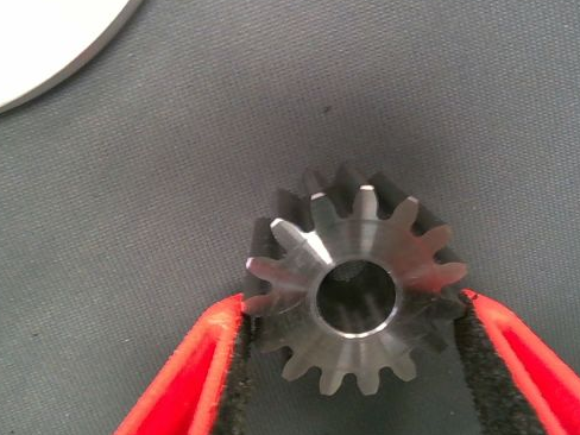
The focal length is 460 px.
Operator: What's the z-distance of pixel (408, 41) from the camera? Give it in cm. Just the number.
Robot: 9.7
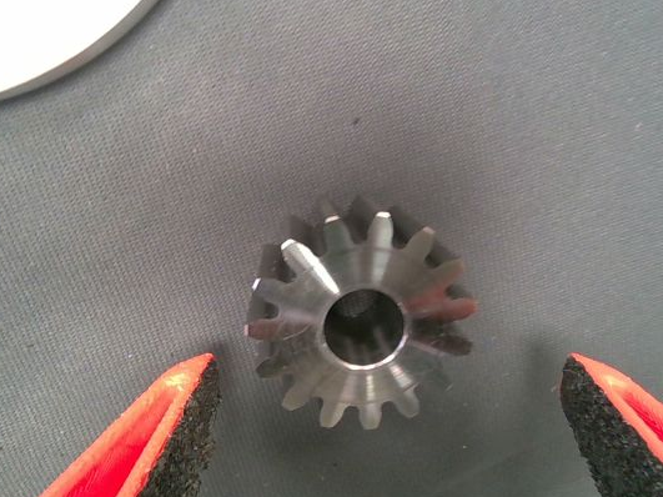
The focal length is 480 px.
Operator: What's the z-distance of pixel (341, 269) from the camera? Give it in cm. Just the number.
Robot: 9.0
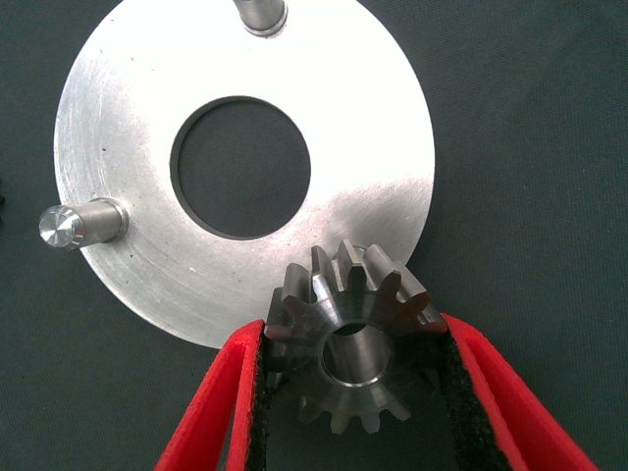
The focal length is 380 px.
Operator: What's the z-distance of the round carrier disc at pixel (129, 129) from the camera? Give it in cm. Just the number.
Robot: 13.6
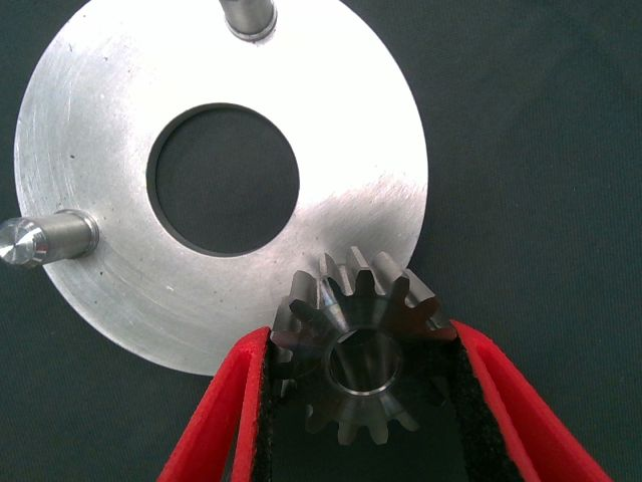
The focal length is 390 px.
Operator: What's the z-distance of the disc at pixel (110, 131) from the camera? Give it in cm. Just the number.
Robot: 12.7
